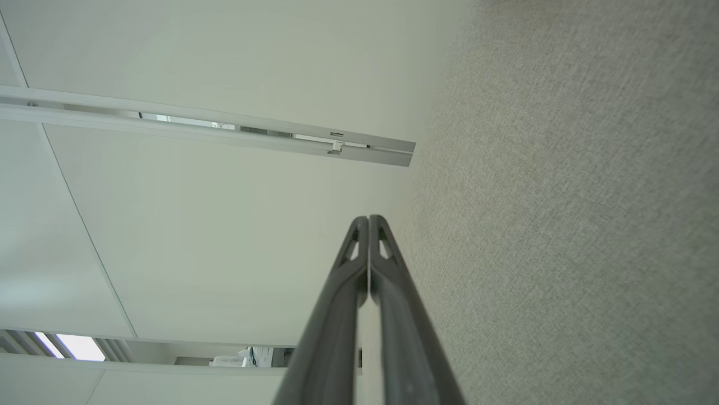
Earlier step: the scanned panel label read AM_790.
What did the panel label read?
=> AM_790
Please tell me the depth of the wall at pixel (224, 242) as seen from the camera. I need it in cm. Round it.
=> 94 cm.
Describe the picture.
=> A closed grey gripper points toward large pale panels with a long metal rail, beside a grey textured surface.
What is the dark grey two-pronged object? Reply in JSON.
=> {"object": "gripper"}
